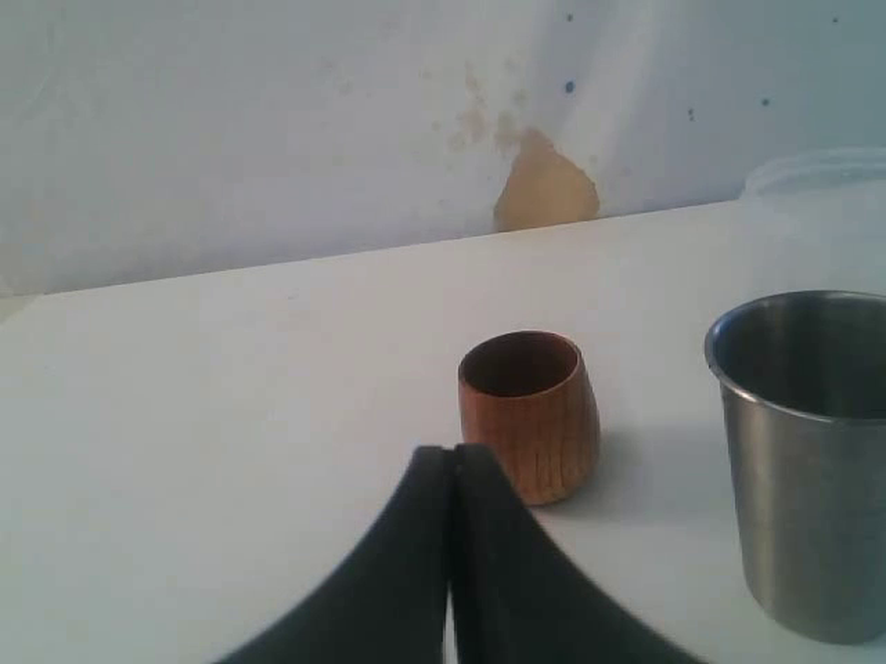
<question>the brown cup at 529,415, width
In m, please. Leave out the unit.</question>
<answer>0.069</answer>
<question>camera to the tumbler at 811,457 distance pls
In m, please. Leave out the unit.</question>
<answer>0.222</answer>
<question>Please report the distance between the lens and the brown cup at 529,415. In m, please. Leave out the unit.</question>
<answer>0.323</answer>
